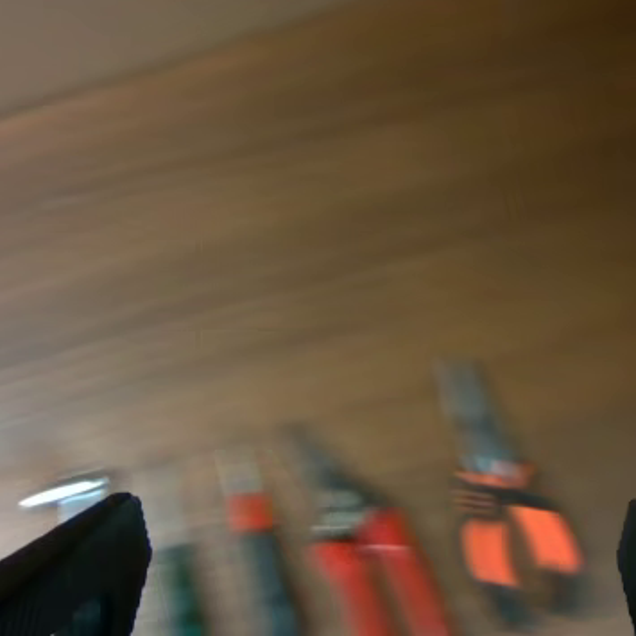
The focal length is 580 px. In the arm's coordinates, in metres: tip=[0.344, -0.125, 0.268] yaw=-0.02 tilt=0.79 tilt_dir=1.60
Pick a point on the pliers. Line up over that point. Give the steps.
Pliers: pixel (360, 531)
Where the gripper would land: (405, 528)
Offset right in the picture ≈ -0.027 m
Offset up in the picture ≈ -0.002 m
Picture right, in the arm's axes = (cos(yaw), sin(yaw)) = (cos(-0.02), sin(-0.02)) = (1.000, -0.020)
Picture up, in the arm's axes = (-sin(yaw), cos(yaw)) = (0.020, 1.000)
Move = offset right · picture right + offset up · picture up = -0.027 · (1.000, -0.020) + (-0.002) · (0.020, 1.000) = (-0.027, -0.001) m
Goal = tip + move = (0.344, -0.125) + (-0.027, -0.001) = (0.317, -0.126) m
Length of the move = √((-0.027)² + (-0.001)²) = 0.027 m
Lined up to begin with (within 0.02 m)? 0.027 ≥ 0.02, so no
